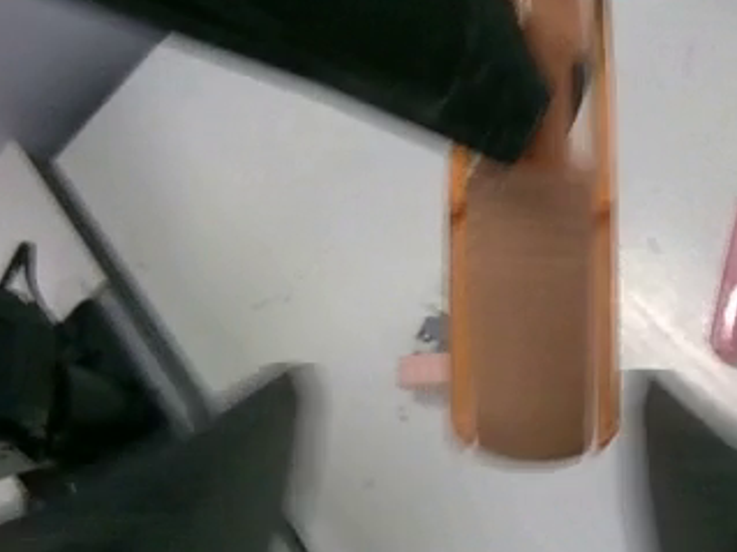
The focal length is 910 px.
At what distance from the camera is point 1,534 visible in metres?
0.09

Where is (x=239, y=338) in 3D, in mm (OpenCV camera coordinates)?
(-78, 38, 577)

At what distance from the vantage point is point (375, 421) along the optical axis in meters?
0.50

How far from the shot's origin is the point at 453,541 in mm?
452

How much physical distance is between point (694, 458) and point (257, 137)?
0.56 m

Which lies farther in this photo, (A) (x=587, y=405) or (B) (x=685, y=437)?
(A) (x=587, y=405)

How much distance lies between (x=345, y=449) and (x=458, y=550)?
3.56 inches

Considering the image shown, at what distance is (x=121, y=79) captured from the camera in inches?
31.01

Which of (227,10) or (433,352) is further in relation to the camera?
(433,352)

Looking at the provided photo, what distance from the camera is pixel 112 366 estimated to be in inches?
23.68

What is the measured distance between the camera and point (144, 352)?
0.60 metres

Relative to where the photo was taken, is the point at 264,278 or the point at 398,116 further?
the point at 264,278

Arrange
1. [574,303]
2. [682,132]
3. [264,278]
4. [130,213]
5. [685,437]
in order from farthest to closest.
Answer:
[130,213]
[264,278]
[682,132]
[574,303]
[685,437]

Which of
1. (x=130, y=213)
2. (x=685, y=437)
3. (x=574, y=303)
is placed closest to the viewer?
(x=685, y=437)

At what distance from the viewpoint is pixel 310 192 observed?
1.935 ft

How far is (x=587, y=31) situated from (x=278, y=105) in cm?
53.0

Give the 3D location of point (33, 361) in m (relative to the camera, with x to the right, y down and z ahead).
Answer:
(-0.171, 0.044, 0.496)

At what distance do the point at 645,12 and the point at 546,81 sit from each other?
42.5 centimetres

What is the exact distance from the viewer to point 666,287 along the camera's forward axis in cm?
43.7

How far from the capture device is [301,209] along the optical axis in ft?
1.93

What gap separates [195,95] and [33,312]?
23.8 cm

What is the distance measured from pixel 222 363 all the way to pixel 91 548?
502 mm

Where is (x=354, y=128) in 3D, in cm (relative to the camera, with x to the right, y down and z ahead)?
(-0.8, -9.5, 58.9)
